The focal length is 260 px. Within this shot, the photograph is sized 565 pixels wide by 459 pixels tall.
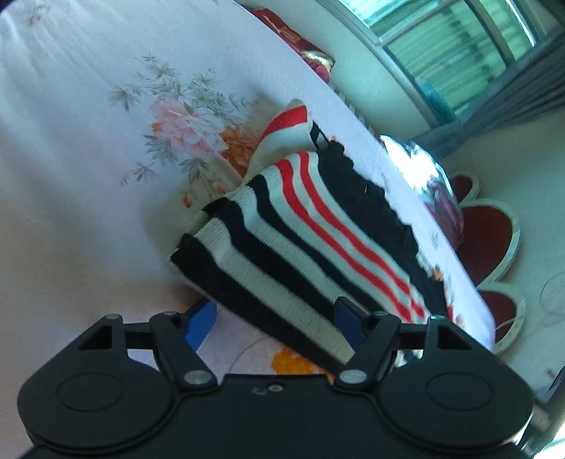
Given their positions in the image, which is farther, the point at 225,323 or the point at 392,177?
the point at 392,177

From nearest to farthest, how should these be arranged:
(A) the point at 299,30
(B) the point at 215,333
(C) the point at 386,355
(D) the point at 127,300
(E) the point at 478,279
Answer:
1. (C) the point at 386,355
2. (D) the point at 127,300
3. (B) the point at 215,333
4. (E) the point at 478,279
5. (A) the point at 299,30

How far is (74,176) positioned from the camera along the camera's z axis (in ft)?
0.381

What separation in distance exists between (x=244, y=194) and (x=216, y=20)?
0.346 m

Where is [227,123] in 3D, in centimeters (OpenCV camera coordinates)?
(-4.6, -11.0, 22.9)

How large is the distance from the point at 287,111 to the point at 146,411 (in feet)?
0.904

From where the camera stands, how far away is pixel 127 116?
0.509ft

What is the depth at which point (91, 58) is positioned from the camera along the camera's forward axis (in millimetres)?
142

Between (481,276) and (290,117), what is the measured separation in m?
1.461

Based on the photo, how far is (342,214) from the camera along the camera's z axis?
26.6 centimetres

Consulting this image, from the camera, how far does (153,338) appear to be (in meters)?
0.081

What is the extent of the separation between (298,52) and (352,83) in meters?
0.589

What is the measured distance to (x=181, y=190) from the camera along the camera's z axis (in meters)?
0.170

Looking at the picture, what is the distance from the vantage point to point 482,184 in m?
1.508

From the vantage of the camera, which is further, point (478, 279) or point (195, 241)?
point (478, 279)

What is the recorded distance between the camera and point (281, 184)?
201 millimetres

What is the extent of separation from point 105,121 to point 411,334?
8.50 inches

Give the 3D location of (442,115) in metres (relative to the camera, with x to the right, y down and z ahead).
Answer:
(1.354, -1.012, 1.650)

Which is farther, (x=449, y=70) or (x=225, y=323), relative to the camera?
(x=449, y=70)

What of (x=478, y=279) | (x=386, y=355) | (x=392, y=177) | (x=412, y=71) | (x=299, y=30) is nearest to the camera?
(x=386, y=355)

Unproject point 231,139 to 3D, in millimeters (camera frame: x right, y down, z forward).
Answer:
(-41, -90, 224)

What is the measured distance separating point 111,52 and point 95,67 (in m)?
0.032

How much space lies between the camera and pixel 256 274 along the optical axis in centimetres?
15.1
